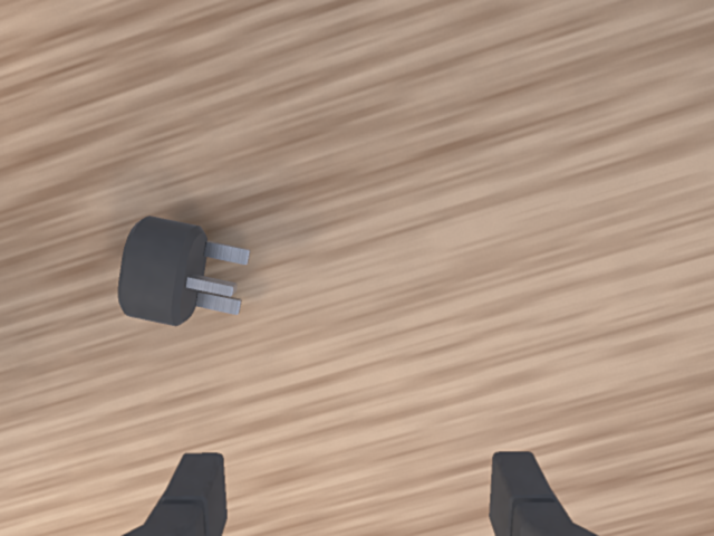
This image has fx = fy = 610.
> Let me know the depth of the plug at (173, 273). Answer in millimetres.
233
> how far away is the spot at (61, 84) from the camera in this shot
Answer in millimetres.
258
> How far does the camera sit from the spot at (129, 153), in millimetres?
261
